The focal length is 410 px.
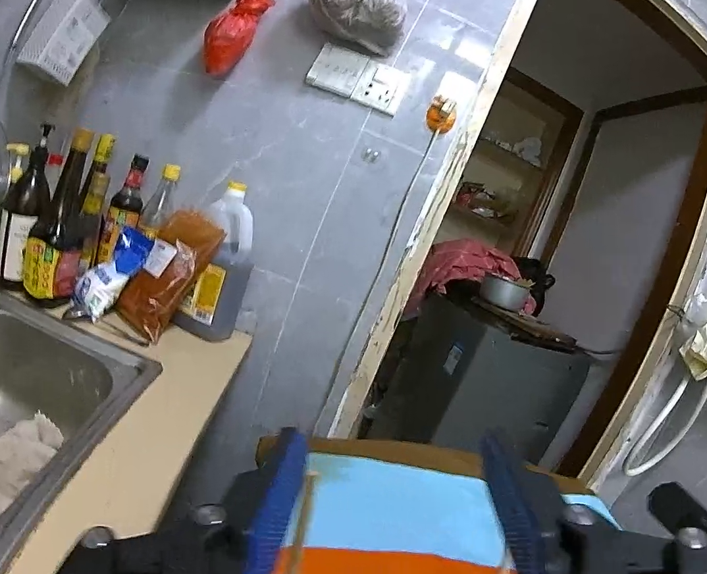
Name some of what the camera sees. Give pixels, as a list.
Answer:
- chopstick (301, 524)

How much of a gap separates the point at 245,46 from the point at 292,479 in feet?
2.33

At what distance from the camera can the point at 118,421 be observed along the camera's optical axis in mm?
356

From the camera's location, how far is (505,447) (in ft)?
0.34

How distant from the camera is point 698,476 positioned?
2.094 ft

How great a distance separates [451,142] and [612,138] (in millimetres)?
1465

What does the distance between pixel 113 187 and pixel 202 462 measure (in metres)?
0.59

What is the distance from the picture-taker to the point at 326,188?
69.9cm

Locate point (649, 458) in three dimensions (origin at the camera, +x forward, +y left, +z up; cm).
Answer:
(80.1, -79.0, -44.3)

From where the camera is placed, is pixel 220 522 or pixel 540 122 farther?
pixel 540 122

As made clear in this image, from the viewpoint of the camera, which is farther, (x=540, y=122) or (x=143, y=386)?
(x=540, y=122)

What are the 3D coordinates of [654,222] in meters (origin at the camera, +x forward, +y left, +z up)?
(1.176, -1.083, 0.273)

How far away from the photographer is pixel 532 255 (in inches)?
77.45

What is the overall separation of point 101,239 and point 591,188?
6.341 feet

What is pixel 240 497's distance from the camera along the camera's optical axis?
3.35 inches

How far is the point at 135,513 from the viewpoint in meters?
0.26

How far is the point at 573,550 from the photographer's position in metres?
0.07

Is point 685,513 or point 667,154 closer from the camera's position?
point 685,513
